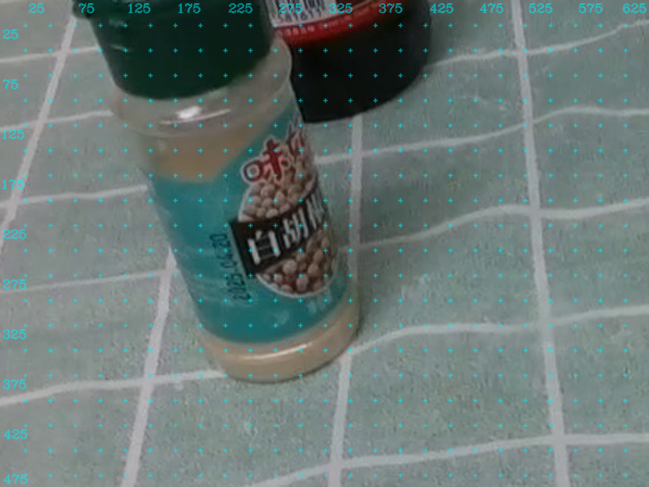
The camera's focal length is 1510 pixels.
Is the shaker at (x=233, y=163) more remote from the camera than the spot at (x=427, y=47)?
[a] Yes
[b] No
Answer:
b
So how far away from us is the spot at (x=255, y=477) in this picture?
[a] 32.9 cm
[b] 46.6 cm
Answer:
a
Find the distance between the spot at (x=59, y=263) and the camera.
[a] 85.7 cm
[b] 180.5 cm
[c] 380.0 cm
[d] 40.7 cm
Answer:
d
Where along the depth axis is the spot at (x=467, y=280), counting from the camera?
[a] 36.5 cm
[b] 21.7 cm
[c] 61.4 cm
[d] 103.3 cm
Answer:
a
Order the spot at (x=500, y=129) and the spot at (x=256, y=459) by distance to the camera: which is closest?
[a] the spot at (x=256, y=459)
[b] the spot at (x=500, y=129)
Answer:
a
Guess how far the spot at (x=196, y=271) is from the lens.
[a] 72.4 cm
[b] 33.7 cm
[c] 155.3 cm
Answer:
b
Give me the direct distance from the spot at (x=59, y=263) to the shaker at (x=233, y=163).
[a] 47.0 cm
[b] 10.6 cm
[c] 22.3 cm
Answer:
b
